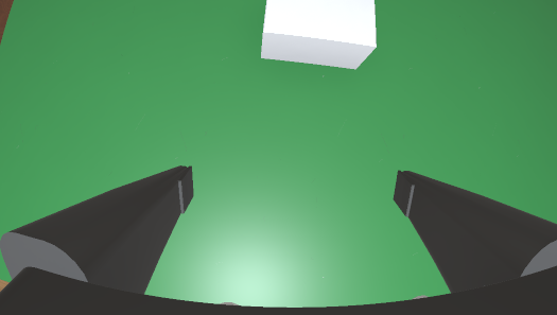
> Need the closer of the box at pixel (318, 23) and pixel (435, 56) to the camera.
It looks like the box at pixel (318, 23) is nearer.
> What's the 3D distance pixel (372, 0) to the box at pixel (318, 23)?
Somewhere around 5.5 cm.
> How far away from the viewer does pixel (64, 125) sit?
Its depth is about 26.0 cm.
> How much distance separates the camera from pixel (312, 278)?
Its depth is about 27.0 cm.
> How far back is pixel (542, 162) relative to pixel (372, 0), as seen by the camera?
Pixel (542, 162) is 6.7 cm farther back.
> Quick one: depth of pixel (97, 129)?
I'd estimate 26.3 cm.
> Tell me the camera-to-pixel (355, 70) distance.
It's about 28.7 cm away.
